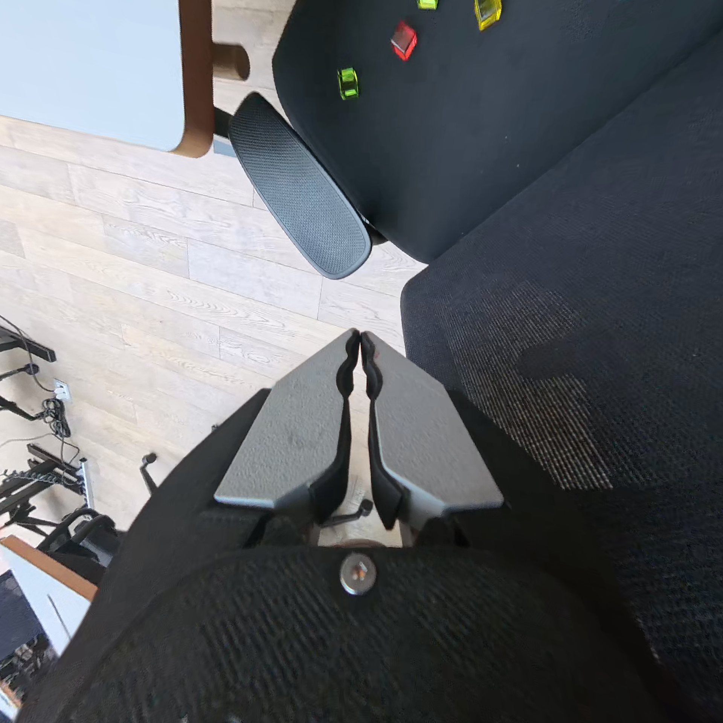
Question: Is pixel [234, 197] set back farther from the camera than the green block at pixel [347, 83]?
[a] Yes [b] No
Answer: a

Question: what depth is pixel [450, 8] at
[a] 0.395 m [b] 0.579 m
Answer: a

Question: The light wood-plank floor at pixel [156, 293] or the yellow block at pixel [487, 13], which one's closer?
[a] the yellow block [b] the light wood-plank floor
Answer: a

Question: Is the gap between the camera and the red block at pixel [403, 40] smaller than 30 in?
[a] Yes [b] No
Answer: a

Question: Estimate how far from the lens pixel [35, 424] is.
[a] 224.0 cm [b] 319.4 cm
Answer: a

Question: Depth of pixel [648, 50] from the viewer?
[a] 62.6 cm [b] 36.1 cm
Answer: b

